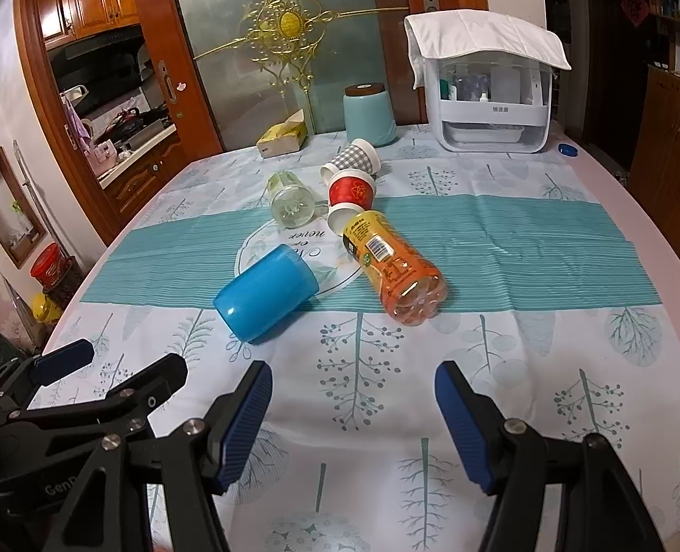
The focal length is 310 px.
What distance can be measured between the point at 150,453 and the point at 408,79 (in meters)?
0.854

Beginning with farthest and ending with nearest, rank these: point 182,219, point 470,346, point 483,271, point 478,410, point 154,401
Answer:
point 182,219, point 483,271, point 470,346, point 154,401, point 478,410

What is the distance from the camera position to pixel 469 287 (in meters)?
0.313

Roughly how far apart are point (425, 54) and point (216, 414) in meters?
0.542

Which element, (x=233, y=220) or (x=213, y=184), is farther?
(x=213, y=184)

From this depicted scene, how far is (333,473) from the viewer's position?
0.206m

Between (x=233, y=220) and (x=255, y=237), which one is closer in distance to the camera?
(x=255, y=237)

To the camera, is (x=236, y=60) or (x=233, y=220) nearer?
(x=233, y=220)

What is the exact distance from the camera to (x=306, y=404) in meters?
0.254

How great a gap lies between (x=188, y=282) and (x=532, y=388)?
0.450 meters

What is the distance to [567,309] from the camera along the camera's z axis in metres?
0.261

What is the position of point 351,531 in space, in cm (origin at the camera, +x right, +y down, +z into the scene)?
(0.6, 19.1, 16.9)

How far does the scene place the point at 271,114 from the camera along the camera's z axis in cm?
77.0

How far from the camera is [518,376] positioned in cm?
22.9

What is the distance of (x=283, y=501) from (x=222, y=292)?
0.690 feet

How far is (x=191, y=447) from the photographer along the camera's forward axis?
0.068 metres

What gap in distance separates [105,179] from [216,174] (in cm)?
94.5

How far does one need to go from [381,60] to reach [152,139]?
148.1 centimetres

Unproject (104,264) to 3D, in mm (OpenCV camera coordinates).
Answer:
(-521, -30, 527)

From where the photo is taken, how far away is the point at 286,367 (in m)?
0.286

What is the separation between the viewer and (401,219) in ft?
1.375

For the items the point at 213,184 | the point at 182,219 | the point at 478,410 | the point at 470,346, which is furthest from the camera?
the point at 213,184

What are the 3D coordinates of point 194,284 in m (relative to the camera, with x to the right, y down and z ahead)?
(-0.211, 0.011, 0.407)
